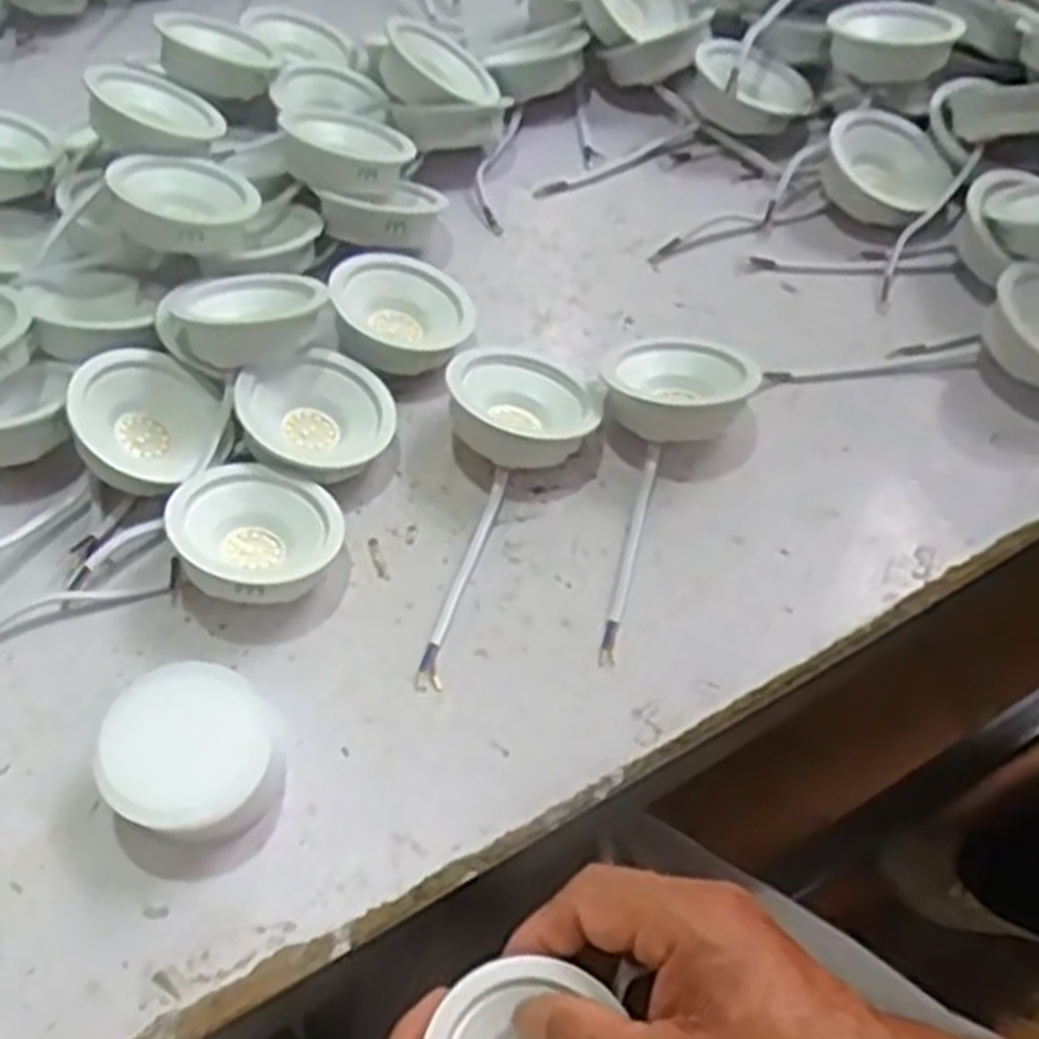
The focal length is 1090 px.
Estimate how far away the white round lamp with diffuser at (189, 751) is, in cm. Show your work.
Edge pixels: (94, 751), (284, 751)
Actual size ≈ 7.0 cm
Size in the image = 284 - 94 = 190 px
Depth = focal length · actual size / size in the image = 1090 · 7.0 / 190 = 40.2 cm
